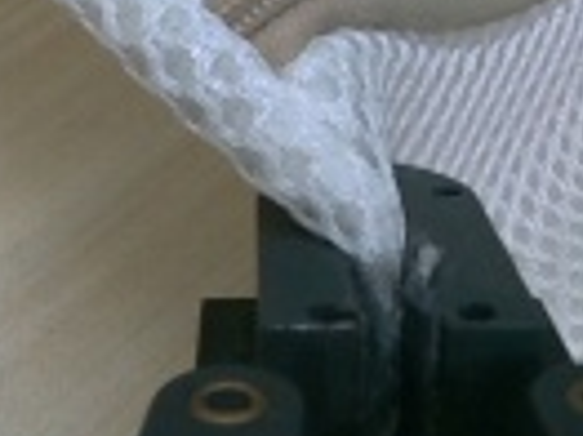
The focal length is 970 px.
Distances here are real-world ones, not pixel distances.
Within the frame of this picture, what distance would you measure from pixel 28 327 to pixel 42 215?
0.052 ft

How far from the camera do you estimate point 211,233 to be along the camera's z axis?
13.8 cm

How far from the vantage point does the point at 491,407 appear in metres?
0.077

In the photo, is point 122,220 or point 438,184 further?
point 122,220

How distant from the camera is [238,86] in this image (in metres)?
0.088

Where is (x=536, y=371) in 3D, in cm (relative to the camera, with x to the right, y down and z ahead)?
(1.9, 1.2, 7.6)

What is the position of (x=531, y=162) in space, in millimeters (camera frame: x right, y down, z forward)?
(33, -8, 134)

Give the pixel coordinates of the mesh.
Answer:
[349,184]

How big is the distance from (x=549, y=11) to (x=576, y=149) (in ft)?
0.092

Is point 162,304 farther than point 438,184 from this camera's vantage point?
Yes

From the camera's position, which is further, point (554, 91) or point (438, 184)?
point (554, 91)

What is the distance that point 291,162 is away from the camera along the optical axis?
3.50 inches

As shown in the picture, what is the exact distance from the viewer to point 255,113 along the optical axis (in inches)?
3.49

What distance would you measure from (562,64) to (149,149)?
65mm

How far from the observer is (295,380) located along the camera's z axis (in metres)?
0.078

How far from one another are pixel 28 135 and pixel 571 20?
0.286 ft

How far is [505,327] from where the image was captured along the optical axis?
75 mm

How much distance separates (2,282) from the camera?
0.126 metres
